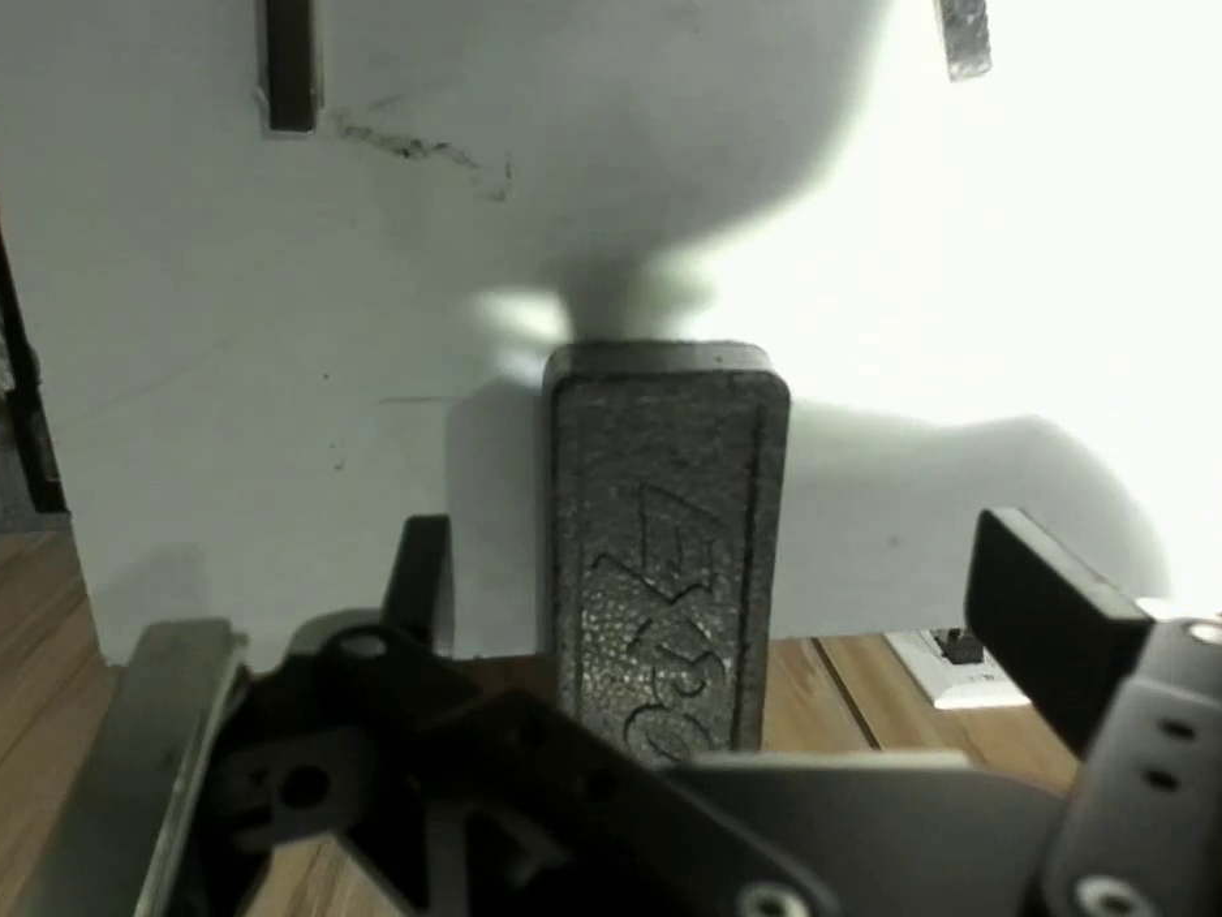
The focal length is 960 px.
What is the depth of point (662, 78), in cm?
20.6
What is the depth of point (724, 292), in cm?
22.0
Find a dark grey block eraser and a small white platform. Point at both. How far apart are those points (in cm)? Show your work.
Dark grey block eraser: at (670, 500), depth ≈ 21.8 cm
Small white platform: at (233, 344), depth ≈ 22.6 cm
Offset across the image ≈ 10.8 cm
Depth offset = 22.6 − 21.8 = 0.8 cm
Distance = √(offset across the image² + depth offset²) = √(10.8² + 0.8²) = 10.8 cm
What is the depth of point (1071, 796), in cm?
8.3
